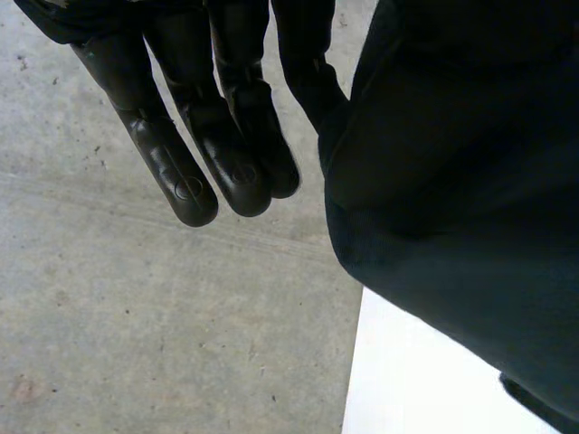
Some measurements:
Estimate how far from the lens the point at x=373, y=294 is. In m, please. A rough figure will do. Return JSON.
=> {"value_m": 0.48}
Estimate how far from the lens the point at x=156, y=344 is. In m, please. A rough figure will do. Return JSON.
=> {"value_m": 0.47}
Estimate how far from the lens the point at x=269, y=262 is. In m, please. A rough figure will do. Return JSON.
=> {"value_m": 0.52}
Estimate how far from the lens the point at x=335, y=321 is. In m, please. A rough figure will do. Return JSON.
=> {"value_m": 0.51}
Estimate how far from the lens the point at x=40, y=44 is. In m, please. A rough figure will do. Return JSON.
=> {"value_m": 0.53}
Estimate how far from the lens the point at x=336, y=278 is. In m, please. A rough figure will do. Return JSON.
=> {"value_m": 0.53}
